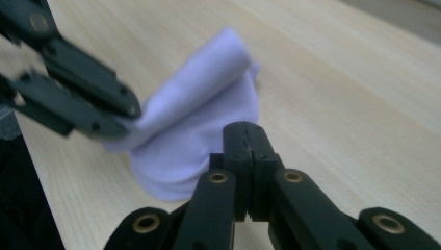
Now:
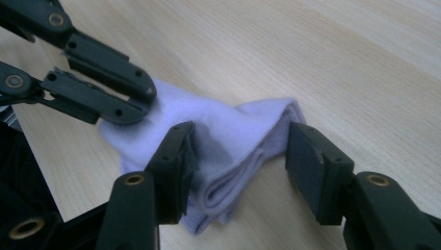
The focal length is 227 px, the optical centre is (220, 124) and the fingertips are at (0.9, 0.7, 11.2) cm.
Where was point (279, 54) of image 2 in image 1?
[276, 83]
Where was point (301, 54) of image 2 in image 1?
[295, 84]
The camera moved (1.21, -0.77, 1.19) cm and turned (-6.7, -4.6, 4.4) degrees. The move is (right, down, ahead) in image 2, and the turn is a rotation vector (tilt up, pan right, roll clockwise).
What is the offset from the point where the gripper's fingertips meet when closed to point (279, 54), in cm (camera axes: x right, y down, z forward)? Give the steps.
Same point in image 1: (276, 83)
Lens distortion: small
Corrected for the turn = (276, 83) rotated by (6.7, 4.6, -4.4) degrees = (293, 48)
Shift in x = 293 - 279 = 14 px
Pixels from centre = 293 - 220 = 73 px
Depth = (focal length * move right - pixels from centre * move ahead) / shift = (227 * 1.21 - 73 * 1.19) / 14 = (274.67 - 86.87) / 14 = 187.8 / 14 = 13.4 cm
Right of the camera = (x - centre x) * depth / focal length = (279 - 220) * 13.4 / 227 = 3.5 cm
Down from the camera = (y - centre y) * depth / focal length = (54 - 124) * 13.4 / 227 = -4.1 cm
From the fingertips = (right, down, depth) - fingertips = (3.5, -4.1, 13.4) - (0.9, 0.7, 11.2) = (2.6, -4.8, 2.2) cm
Between the fingers? no
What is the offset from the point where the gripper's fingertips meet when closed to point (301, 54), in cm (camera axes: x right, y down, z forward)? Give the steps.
Same point in image 1: (295, 84)
Lens distortion: small
Corrected for the turn = (295, 84) rotated by (6.7, 4.6, -4.4) degrees = (314, 47)
Shift in x = 314 - 301 = 13 px
Pixels from centre = 314 - 220 = 94 px
Depth = (focal length * move right - pixels from centre * move ahead) / shift = (227 * 1.21 - 94 * 1.19) / 13 = (274.67 - 111.86) / 13 = 162.81 / 13 = 12.5 cm
Right of the camera = (x - centre x) * depth / focal length = (301 - 220) * 12.5 / 227 = 4.5 cm
Down from the camera = (y - centre y) * depth / focal length = (54 - 124) * 12.5 / 227 = -3.9 cm
From the fingertips = (right, down, depth) - fingertips = (4.5, -3.9, 12.5) - (0.9, 0.7, 11.2) = (3.6, -4.6, 1.3) cm
Between the fingers? no
